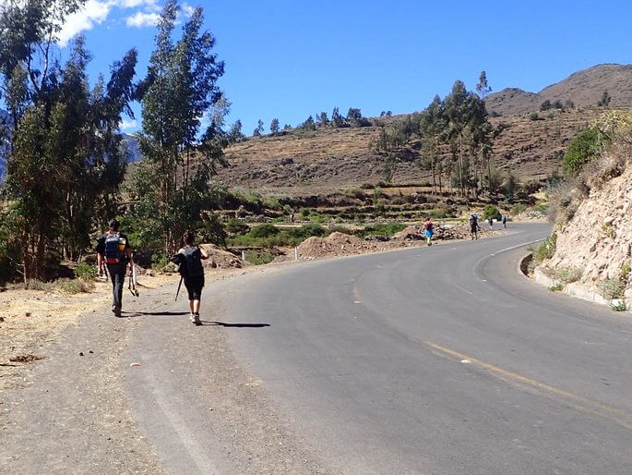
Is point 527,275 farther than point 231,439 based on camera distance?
Yes

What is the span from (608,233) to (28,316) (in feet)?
45.5

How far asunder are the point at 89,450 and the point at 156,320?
7500 mm

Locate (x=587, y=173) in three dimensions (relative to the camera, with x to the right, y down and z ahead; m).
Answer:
(8.29, -1.98, 22.30)

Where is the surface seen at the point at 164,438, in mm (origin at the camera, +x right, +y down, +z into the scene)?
(-1367, 1815, 6029)

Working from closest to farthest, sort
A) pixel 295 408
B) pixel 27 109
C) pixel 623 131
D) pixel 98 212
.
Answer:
pixel 295 408, pixel 623 131, pixel 27 109, pixel 98 212

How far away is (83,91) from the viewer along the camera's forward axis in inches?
1239

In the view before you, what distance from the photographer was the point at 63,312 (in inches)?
543

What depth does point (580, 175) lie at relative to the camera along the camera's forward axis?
2354 centimetres

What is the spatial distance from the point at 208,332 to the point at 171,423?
17.2 feet

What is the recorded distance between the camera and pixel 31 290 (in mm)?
17825

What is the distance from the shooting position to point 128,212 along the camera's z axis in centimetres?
3379

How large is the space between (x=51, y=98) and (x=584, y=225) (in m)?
22.5

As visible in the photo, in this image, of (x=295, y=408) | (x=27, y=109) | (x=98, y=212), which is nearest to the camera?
(x=295, y=408)

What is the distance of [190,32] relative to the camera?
31261 millimetres

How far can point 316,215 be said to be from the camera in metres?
78.4

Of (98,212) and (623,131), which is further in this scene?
(98,212)

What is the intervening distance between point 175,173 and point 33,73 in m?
7.87

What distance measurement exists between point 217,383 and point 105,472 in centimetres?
294

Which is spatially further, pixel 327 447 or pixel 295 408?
pixel 295 408

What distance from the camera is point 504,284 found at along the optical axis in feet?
65.3

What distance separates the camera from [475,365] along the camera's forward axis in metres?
8.99

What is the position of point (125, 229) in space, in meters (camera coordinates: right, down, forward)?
(-9.80, -0.41, 34.22)
